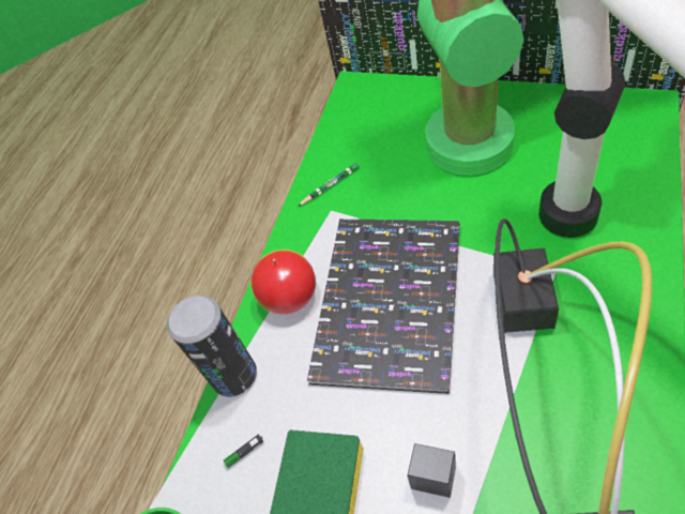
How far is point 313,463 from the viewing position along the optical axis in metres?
0.605

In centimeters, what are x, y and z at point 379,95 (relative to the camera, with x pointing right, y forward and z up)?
(5.7, 95.5, 24.7)

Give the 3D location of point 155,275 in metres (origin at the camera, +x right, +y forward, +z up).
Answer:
(-0.521, 1.782, -0.053)

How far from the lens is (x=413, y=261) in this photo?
2.455 feet

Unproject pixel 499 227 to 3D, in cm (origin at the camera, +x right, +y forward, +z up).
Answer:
(15.6, 61.1, 2.9)

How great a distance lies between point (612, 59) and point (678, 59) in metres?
0.432

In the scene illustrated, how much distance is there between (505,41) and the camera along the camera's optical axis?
2.226ft

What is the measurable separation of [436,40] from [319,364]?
0.385 m

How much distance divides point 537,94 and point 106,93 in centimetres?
186.5

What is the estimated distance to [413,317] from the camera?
0.704 metres

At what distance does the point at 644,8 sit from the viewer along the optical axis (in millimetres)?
459

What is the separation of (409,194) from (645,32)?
0.399m

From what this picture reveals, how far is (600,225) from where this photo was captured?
74.6cm

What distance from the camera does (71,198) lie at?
2.028m

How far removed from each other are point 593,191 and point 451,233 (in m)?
0.178

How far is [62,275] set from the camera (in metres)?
1.842

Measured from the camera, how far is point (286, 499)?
0.589 m
